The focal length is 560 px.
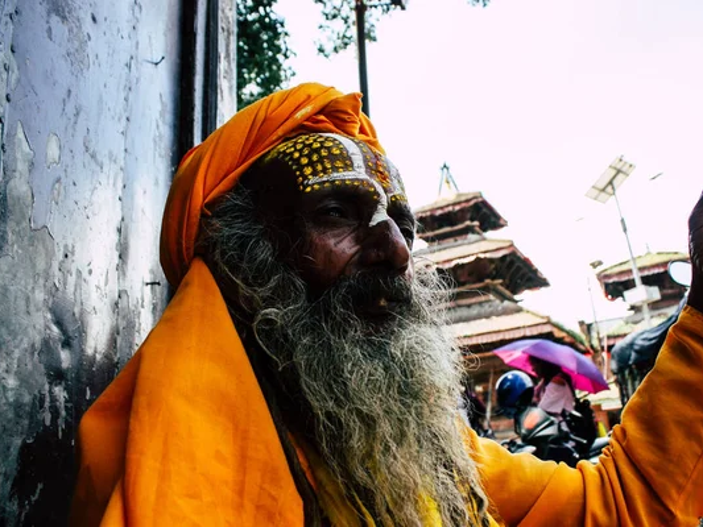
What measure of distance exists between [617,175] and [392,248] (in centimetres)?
2472

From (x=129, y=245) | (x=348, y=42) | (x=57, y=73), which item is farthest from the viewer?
(x=348, y=42)

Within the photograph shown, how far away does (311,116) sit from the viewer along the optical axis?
170cm

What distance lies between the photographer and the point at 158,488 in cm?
94

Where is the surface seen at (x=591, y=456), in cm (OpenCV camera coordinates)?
(198, 159, 457)

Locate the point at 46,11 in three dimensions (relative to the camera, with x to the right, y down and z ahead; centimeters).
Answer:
(-89, -74, 165)

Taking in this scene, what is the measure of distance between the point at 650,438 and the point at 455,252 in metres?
20.8

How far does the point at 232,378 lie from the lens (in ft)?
3.69

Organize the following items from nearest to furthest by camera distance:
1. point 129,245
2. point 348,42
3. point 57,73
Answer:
point 57,73, point 129,245, point 348,42

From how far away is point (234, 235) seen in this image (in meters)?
1.55

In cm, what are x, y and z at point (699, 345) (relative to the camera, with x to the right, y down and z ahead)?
(85, 20, 134)

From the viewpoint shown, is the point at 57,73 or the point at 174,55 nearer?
the point at 57,73

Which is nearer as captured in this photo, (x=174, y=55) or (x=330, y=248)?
(x=330, y=248)

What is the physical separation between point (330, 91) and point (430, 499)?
3.94 ft

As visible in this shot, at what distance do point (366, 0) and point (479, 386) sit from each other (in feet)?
45.9

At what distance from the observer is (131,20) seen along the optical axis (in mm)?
2232

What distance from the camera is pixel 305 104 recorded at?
168cm

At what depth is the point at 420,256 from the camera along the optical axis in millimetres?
1926

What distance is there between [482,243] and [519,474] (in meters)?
20.7

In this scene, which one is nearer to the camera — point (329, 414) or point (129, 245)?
point (329, 414)

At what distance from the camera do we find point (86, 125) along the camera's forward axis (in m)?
1.83

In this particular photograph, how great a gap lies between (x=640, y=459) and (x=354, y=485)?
72 cm

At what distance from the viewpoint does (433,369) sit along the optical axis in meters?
1.45
